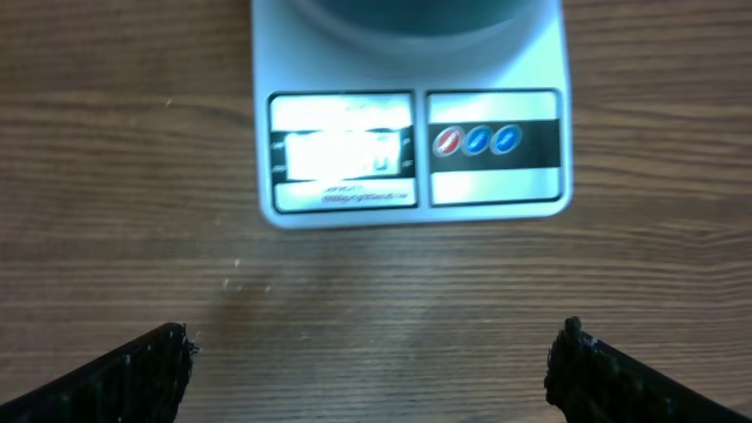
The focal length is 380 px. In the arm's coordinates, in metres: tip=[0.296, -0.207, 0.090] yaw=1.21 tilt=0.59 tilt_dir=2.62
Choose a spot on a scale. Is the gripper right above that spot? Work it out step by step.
Scale: pixel (414, 107)
Where the gripper would land: (353, 304)
Error right in the picture ≈ 0.025 m
Error up in the picture ≈ 0.094 m
Picture right, in the arm's axes = (cos(yaw), sin(yaw)) = (cos(1.21), sin(1.21)) = (0.353, 0.936)
Picture up, in the arm's axes = (-sin(yaw), cos(yaw)) = (-0.936, 0.353)
Move = error right × picture right + error up × picture up = 0.025 × (0.353, 0.936) + 0.094 × (-0.936, 0.353) = (-0.079, 0.057) m
Goal = tip + move = (0.296, -0.207) + (-0.079, 0.057) = (0.217, -0.150) m
Length of the move = √((-0.079)² + 0.057²) = 0.097 m
Lined up (within 0.02 m)? 0.097 ≥ 0.02, so no
